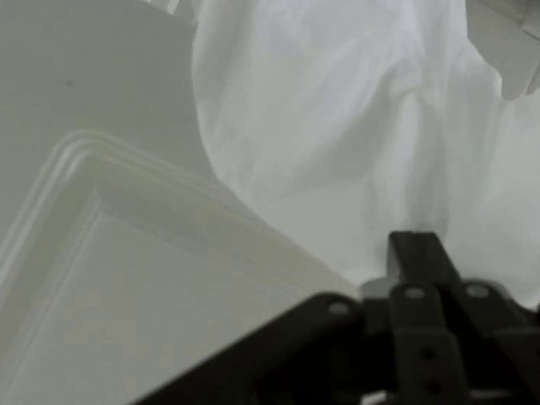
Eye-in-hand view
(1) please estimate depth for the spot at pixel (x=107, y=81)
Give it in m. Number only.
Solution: 0.238
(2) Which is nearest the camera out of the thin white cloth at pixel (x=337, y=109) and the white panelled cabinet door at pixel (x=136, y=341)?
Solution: thin white cloth
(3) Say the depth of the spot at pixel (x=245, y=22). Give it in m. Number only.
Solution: 0.168
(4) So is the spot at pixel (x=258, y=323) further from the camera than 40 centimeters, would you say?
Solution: no
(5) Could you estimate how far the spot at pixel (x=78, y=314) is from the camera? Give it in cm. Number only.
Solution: 23.5
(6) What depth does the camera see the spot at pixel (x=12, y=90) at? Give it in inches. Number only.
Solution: 9.3
